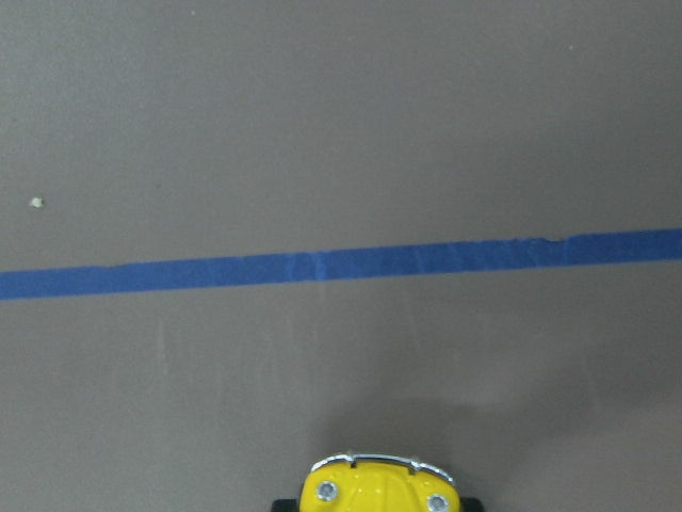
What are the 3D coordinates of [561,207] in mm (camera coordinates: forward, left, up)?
(165, -73, 17)

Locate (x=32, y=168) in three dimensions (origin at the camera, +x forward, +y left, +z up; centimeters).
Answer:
(18.0, 11.3, 3.3)

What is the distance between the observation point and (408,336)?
0.550ft

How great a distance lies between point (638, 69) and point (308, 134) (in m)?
0.113

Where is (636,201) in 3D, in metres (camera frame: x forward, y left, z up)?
(0.163, -0.098, 0.019)

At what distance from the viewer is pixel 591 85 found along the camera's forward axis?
0.542 feet

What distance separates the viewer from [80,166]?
0.586 feet

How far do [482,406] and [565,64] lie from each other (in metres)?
0.118

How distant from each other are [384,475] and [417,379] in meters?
0.035

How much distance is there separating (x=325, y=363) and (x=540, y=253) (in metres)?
0.081

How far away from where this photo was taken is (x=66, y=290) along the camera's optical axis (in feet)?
0.584

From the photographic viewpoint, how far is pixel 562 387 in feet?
0.535

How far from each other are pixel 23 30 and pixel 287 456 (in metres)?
0.182

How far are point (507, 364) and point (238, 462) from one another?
98 mm

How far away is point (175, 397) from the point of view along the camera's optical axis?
0.173m

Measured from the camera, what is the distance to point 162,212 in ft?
0.577

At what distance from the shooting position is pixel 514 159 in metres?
0.167

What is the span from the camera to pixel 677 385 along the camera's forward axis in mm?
160
